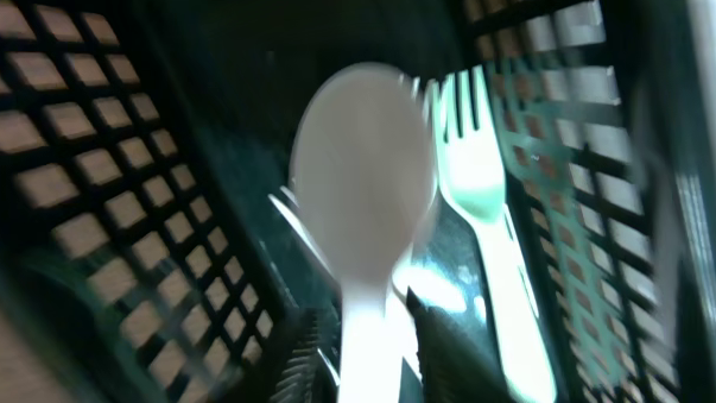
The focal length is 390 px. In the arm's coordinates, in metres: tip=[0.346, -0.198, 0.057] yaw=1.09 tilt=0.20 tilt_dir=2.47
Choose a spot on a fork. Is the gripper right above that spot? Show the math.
Fork: at (469, 159)
Where the gripper would land: (355, 241)
Error right in the picture: about 0.041 m
Error up in the picture: about 0.032 m
Picture right, in the arm's axes = (cos(yaw), sin(yaw)) = (cos(1.09), sin(1.09)) = (0.462, 0.887)
Picture up, in the arm's axes = (-sin(yaw), cos(yaw)) = (-0.887, 0.462)
Move = error right * picture right + error up * picture up = 0.041 * (0.462, 0.887) + 0.032 * (-0.887, 0.462) = (-0.009, 0.051) m
Goal = tip + move = (0.346, -0.198) + (-0.009, 0.051) = (0.337, -0.147) m
Distance to move = sqrt((-0.009)^2 + 0.051^2) = 0.052 m
Lined up (within 0.02 m)? 0.052 >= 0.02, so no
